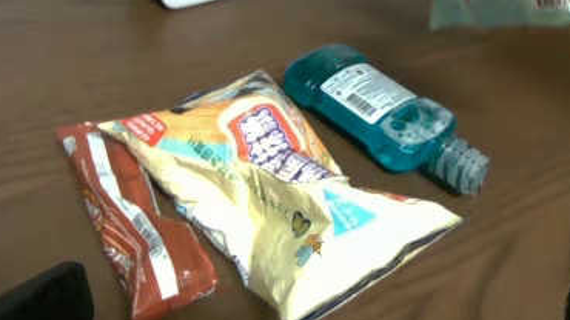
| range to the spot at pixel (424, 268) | 318 mm |
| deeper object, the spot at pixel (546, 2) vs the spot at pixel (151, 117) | The spot at pixel (151, 117) |
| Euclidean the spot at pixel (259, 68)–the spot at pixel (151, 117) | 160 mm |
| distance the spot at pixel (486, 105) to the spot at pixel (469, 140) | 61 mm |
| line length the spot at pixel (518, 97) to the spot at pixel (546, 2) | 198 mm |
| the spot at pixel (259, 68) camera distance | 459 mm |
